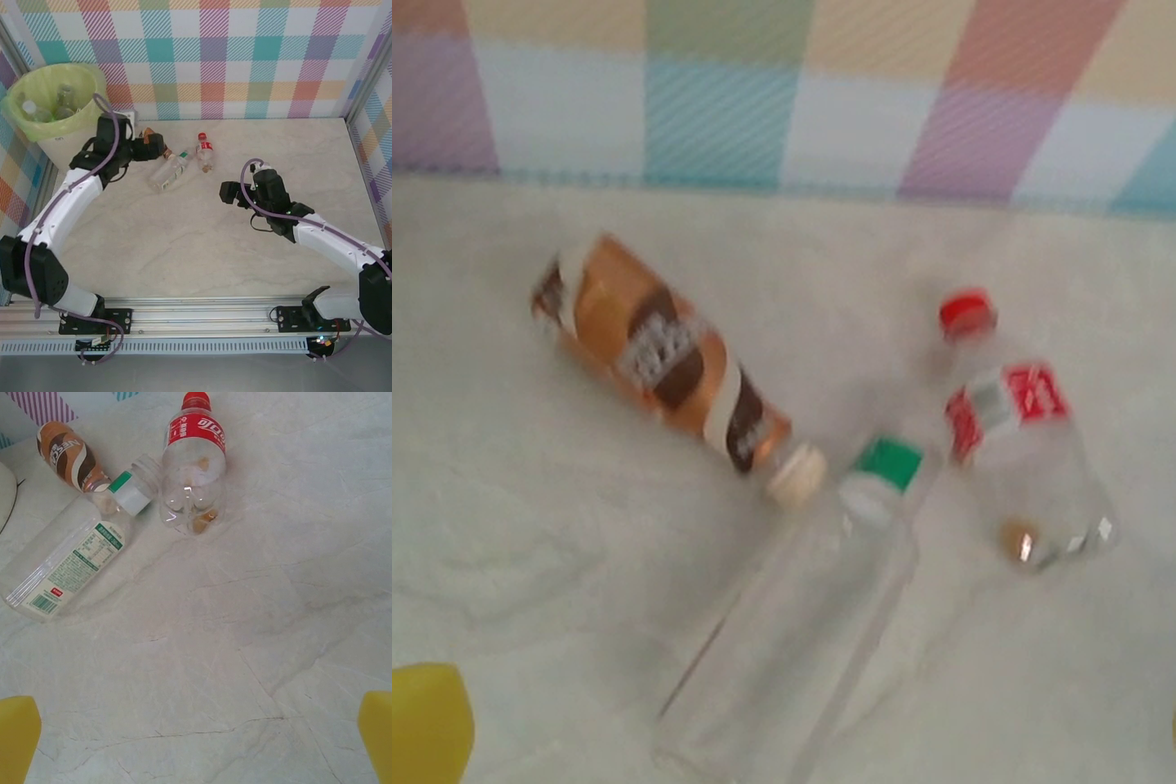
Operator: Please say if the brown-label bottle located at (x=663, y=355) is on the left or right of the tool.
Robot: left
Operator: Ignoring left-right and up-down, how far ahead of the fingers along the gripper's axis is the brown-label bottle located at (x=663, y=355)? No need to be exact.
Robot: about 24 cm
